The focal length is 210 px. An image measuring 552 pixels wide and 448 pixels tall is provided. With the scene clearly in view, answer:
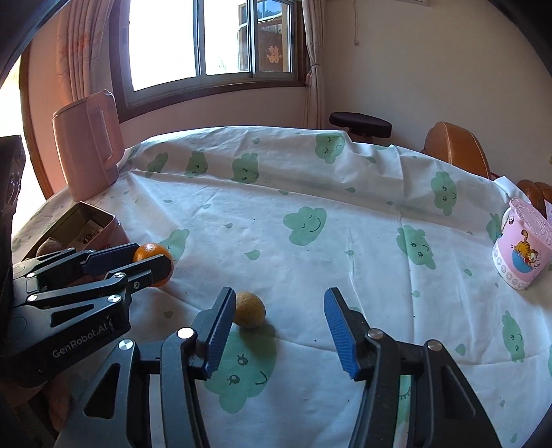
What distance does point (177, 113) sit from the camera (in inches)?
39.68

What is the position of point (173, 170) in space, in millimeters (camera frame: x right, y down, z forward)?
(-184, -119, 326)

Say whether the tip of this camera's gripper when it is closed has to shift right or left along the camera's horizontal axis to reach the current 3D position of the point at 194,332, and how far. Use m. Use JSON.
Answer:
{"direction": "left", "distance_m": 0.035}

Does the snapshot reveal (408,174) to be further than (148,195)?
No

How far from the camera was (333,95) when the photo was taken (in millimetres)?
1911

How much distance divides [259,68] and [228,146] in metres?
1.660

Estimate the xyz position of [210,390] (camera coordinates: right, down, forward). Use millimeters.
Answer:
(-43, 97, 104)

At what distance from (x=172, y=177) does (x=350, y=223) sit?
28.4 centimetres

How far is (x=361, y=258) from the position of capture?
0.184 metres

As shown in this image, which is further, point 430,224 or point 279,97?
point 279,97

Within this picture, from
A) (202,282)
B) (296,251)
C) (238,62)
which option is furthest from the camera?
(238,62)

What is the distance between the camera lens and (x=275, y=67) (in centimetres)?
153.4

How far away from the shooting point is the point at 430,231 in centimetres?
20.9

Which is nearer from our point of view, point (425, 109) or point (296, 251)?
point (296, 251)

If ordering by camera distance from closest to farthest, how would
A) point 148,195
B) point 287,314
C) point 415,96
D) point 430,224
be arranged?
point 287,314, point 430,224, point 148,195, point 415,96

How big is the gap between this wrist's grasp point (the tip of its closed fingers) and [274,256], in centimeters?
6.4

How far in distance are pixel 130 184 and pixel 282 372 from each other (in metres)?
0.384

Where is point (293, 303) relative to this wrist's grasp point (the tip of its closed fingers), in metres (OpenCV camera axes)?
(0.010, 0.013, 0.024)

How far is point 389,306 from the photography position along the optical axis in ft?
0.472

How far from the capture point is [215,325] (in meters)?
0.083

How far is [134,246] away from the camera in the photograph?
0.152 meters

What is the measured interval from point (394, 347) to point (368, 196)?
0.715 ft

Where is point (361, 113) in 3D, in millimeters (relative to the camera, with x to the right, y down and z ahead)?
(897, -1340, 1882)

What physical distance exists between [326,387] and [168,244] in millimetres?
194

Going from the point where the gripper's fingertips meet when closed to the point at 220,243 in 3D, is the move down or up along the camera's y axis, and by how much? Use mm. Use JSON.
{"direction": "up", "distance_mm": 31}

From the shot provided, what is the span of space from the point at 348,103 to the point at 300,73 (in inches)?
24.23

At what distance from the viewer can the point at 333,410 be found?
93 millimetres
